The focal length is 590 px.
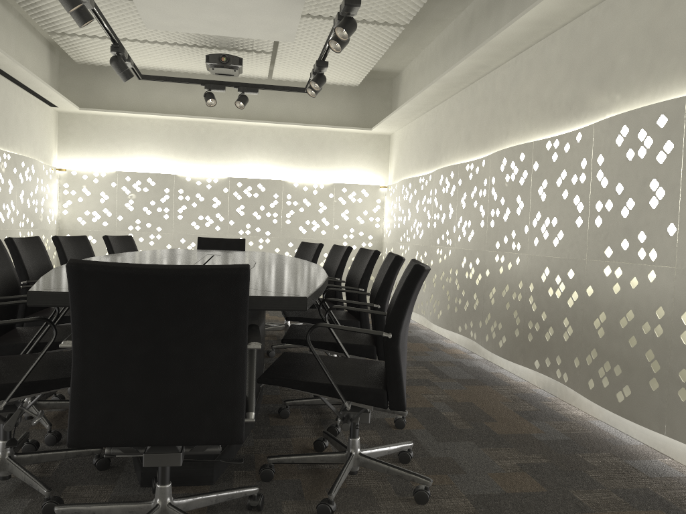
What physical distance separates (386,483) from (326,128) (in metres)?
5.29

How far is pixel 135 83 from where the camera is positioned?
6.55 metres

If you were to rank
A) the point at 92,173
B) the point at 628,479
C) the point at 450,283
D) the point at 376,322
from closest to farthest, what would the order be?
1. the point at 628,479
2. the point at 376,322
3. the point at 450,283
4. the point at 92,173

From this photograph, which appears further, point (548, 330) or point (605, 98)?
point (548, 330)

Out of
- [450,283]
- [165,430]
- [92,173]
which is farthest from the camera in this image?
[92,173]

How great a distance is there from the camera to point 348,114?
6.96 metres

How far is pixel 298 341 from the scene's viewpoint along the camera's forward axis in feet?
8.17

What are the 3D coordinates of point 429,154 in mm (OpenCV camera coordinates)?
(806, -963, 5563)

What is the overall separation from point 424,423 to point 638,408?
2.90ft

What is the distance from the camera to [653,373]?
236 centimetres

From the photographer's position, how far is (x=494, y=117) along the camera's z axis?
13.5 ft

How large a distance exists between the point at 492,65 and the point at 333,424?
2.77m

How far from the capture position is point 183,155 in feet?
21.9

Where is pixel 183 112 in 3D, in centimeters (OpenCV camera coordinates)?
(-179, -162, 665)

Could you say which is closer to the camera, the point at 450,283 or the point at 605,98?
the point at 605,98

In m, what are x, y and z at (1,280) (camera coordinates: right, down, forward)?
(-1.40, 0.09, 2.44)

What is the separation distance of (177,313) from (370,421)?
4.89ft

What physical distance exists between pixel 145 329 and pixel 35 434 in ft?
4.31

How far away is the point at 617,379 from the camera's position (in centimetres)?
257

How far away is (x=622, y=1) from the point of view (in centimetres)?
276

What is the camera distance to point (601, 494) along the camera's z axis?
199 centimetres

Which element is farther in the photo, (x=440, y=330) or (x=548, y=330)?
(x=440, y=330)

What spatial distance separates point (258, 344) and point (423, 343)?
3290 millimetres
